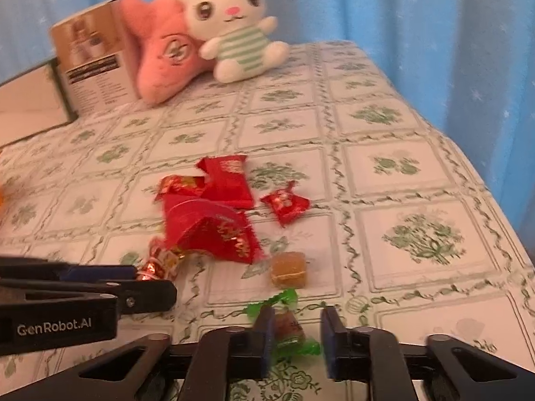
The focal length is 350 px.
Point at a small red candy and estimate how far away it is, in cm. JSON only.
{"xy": [288, 205], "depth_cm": 24.5}
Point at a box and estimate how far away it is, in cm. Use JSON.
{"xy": [95, 48], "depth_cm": 44.7}
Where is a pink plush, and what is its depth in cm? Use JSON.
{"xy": [171, 61], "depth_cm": 46.4}
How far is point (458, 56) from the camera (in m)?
0.623
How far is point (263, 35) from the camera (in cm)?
46.0
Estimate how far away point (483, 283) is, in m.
0.189
